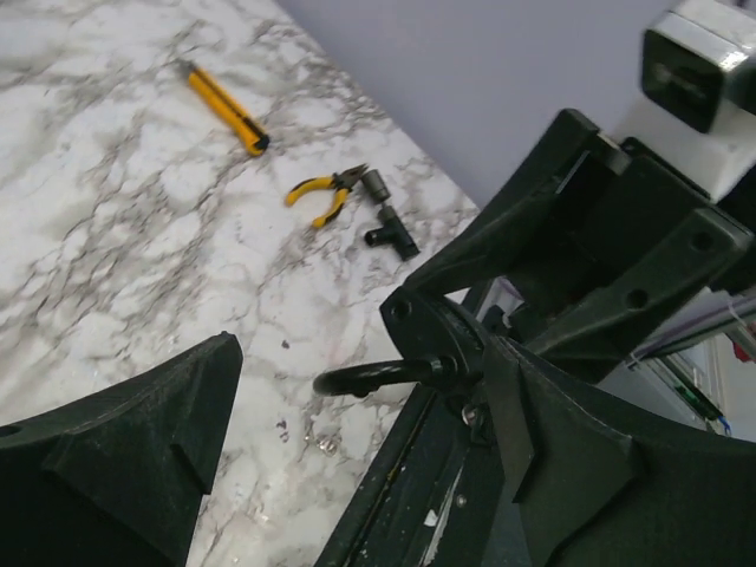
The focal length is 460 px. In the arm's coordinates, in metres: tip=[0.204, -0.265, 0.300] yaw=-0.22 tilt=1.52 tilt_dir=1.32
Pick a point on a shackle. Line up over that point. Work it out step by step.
Shackle: pixel (378, 375)
Going straight down, the gripper lands at: (174, 507)
Gap right in the picture ≈ 0.023 m
Gap up in the picture ≈ 0.007 m
Picture right, in the arm's axes = (cos(yaw), sin(yaw)) = (cos(-0.22), sin(-0.22)) = (0.976, -0.218)
Picture up, in the arm's axes = (-sin(yaw), cos(yaw)) = (0.218, 0.976)
Move = gap right × picture right + gap up × picture up = 0.023 × (0.976, -0.218) + 0.007 × (0.218, 0.976) = (0.024, 0.002) m
Goal = tip + move = (0.204, -0.265) + (0.024, 0.002) = (0.228, -0.263) m
Length of the move = √(0.024² + 0.002²) = 0.024 m
Lined up before the move (within 0.02 m)? 0.024 ≥ 0.02, so no
